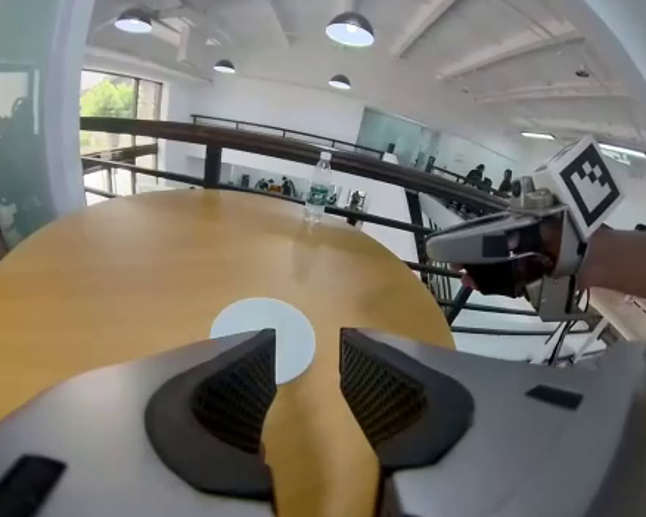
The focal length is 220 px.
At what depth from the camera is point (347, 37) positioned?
1.658m

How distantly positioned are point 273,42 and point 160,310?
700.9 centimetres

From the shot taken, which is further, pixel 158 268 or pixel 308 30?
pixel 308 30

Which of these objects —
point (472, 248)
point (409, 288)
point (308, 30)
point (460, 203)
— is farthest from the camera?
point (308, 30)

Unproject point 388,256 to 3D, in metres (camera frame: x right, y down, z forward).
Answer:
(0.191, -0.004, 0.644)

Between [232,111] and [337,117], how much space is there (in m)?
3.067

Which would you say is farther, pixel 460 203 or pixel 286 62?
pixel 286 62

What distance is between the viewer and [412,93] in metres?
4.936

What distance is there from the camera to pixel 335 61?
448.6 centimetres

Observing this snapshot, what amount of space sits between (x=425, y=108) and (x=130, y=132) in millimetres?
6895

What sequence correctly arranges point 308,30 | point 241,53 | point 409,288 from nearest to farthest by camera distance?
point 409,288 < point 308,30 < point 241,53

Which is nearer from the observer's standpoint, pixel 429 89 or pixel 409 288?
pixel 409 288

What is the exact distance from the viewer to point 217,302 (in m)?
0.352

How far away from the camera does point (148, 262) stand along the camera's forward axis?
1.212 feet

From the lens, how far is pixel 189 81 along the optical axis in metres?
4.444

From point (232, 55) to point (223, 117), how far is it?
183.5 cm

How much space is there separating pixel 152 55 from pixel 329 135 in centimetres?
484.0

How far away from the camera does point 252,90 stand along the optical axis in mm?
4909

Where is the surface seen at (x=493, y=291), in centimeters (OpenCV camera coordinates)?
(19.7, 4.4, 23.0)

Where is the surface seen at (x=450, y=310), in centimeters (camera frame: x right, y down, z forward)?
(68.8, 29.7, 114.1)

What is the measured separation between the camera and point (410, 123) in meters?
5.465

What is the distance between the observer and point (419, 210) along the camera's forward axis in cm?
566.3

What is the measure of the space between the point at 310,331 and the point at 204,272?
23.0 centimetres
